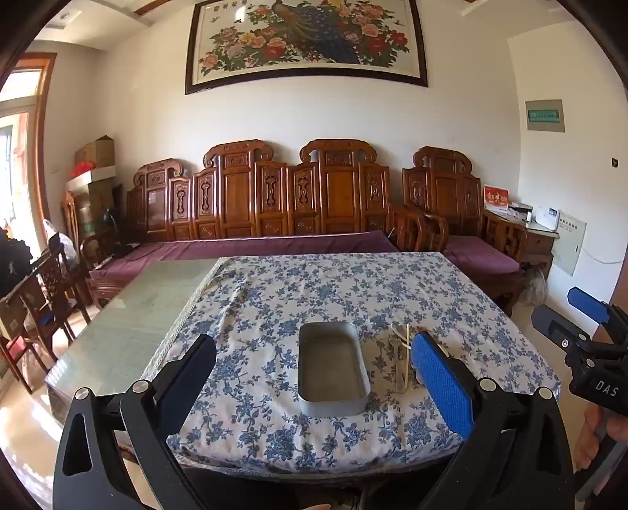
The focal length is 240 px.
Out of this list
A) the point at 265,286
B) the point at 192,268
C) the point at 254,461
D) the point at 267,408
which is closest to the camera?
the point at 254,461

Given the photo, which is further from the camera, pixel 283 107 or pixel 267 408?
pixel 283 107

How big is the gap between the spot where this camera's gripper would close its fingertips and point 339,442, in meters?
0.310

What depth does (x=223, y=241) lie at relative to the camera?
154.5 cm

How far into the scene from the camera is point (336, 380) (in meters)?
0.436

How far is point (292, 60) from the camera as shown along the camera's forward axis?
1220mm

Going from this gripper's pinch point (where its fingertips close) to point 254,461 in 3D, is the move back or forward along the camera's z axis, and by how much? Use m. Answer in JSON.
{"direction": "forward", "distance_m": 0.150}

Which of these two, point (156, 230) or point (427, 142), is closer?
point (427, 142)

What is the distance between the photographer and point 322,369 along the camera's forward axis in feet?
1.517

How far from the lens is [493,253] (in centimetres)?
122.1

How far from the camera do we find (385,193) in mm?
1553

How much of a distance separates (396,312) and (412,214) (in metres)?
0.705

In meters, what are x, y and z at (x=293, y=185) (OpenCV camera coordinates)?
(-0.138, -0.546, 1.551)

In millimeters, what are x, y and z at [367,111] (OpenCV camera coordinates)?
(375, -1082, 1401)

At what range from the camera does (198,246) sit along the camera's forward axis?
57.82 inches

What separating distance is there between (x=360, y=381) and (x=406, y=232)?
1007 millimetres

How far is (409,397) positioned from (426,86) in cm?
193.3

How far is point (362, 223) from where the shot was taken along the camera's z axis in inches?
62.97

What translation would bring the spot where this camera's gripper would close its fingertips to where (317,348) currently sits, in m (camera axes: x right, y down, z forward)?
(0.009, 0.146, 0.387)

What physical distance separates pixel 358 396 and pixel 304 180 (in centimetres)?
141.6

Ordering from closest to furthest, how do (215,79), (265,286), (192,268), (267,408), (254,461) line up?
(254,461)
(267,408)
(265,286)
(192,268)
(215,79)

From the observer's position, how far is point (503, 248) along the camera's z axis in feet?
4.182

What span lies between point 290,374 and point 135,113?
226.7 centimetres

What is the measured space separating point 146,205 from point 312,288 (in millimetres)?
1663

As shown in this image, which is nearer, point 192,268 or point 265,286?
point 265,286

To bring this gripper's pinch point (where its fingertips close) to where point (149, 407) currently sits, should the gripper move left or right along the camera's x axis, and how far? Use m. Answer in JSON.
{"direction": "left", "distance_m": 0.056}

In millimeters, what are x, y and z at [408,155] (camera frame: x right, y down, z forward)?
(682, -805, 1519)
